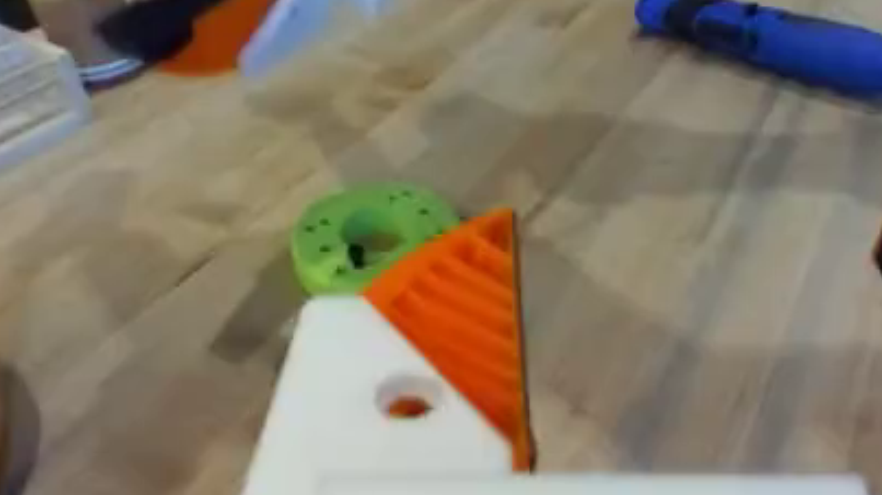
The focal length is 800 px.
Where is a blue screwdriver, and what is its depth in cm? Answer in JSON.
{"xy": [775, 38], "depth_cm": 57.7}
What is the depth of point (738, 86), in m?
0.584
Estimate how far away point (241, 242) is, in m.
0.433
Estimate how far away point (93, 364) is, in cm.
36.4
